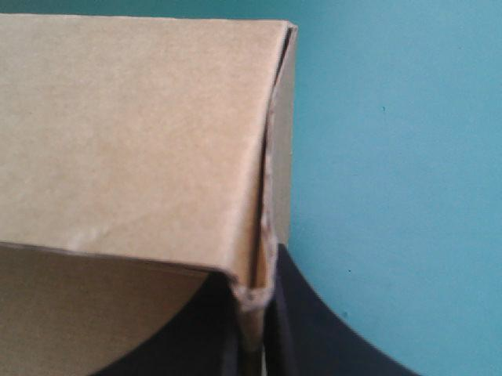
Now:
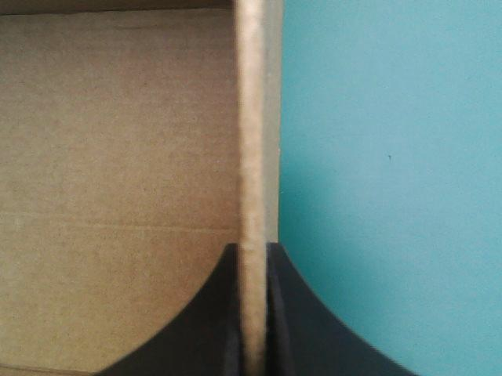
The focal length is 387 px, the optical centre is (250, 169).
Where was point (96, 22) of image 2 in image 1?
out of view
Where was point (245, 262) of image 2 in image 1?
moved
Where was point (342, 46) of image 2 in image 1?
[343, 18]
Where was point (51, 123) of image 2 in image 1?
out of view
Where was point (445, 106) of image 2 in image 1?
[431, 71]
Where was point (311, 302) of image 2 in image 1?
on the gripper
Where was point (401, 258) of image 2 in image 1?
[383, 195]
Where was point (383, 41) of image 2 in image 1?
[379, 16]
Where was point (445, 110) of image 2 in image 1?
[431, 75]
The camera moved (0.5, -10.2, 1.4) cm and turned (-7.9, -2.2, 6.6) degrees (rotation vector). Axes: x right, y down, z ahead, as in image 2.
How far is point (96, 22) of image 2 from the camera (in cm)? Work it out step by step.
Match in image 1: out of view, so can't triangulate
Depth ≈ 16.5 cm
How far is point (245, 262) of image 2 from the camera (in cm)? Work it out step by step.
Match in image 1: it moved, so can't triangulate
Depth ≈ 8.1 cm
